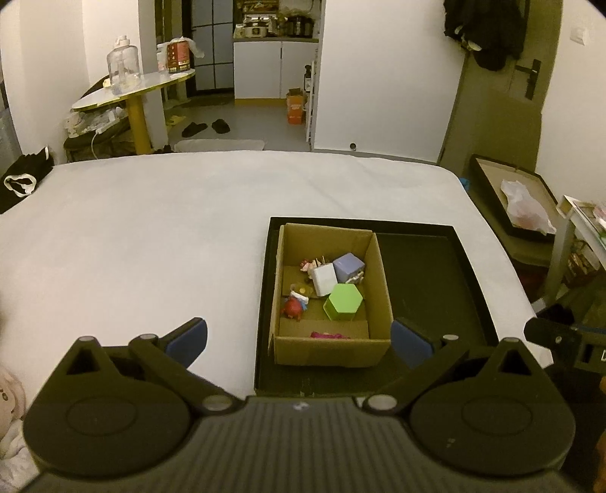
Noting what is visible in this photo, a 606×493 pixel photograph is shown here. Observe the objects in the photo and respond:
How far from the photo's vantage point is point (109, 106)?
120.4 cm

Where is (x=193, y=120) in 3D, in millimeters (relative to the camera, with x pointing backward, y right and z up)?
(-2226, -962, 1208)

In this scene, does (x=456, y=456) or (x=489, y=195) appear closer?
(x=456, y=456)

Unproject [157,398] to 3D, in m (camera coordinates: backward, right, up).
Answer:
(-0.056, -0.034, -0.035)

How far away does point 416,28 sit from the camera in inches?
43.86

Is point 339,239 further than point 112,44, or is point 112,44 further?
point 112,44

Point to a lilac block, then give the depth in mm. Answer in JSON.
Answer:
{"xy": [348, 265], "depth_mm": 445}

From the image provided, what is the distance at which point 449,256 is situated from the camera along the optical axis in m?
0.541

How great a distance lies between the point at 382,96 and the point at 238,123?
1236mm

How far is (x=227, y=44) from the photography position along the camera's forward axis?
237.9cm

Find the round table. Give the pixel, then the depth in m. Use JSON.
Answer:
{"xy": [132, 88], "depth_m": 0.693}

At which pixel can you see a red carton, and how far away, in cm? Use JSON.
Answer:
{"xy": [178, 57], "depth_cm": 85.4}

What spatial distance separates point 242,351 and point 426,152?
185.2 cm

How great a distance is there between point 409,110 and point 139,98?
1.514m

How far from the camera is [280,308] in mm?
424

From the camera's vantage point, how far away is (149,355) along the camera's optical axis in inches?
2.99

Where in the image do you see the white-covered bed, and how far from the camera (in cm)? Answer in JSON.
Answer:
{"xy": [150, 227], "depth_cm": 56.7}

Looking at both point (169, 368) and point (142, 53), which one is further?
point (142, 53)

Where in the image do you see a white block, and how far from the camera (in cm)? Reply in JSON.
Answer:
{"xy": [324, 280], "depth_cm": 43.4}

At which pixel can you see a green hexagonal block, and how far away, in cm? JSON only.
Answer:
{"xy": [342, 302], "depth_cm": 39.5}

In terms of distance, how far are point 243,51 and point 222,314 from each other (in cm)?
264.1

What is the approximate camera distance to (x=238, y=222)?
0.589 metres

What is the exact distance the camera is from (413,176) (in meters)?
0.785
